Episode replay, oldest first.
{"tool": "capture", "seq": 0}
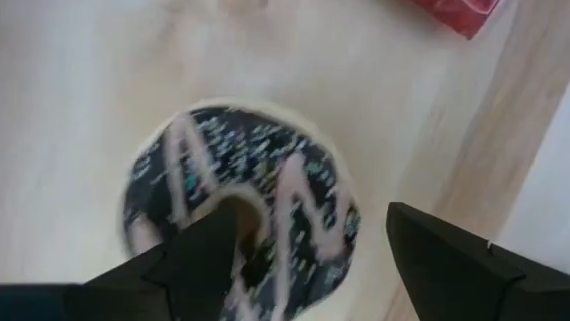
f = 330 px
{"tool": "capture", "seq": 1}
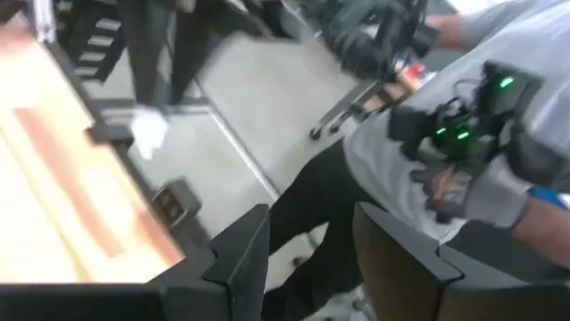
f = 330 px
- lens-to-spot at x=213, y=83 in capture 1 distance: 2457 millimetres.
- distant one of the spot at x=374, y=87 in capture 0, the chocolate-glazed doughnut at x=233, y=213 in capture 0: The spot at x=374, y=87 in capture 0.
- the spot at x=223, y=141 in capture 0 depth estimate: 97 millimetres.
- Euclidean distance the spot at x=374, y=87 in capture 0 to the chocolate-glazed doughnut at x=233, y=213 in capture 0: 67 millimetres.
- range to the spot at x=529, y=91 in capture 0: 116 millimetres.
